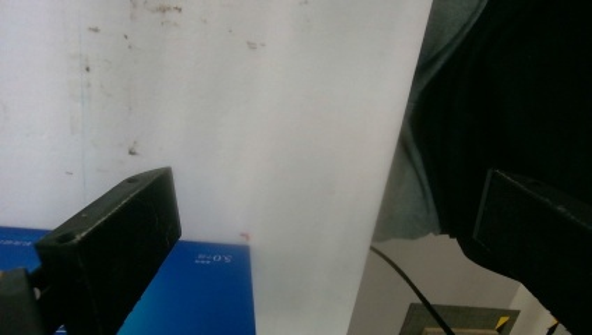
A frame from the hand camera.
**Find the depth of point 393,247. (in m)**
1.162

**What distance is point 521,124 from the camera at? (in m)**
0.326

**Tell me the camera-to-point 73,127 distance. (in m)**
0.260

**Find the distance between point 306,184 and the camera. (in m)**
0.317

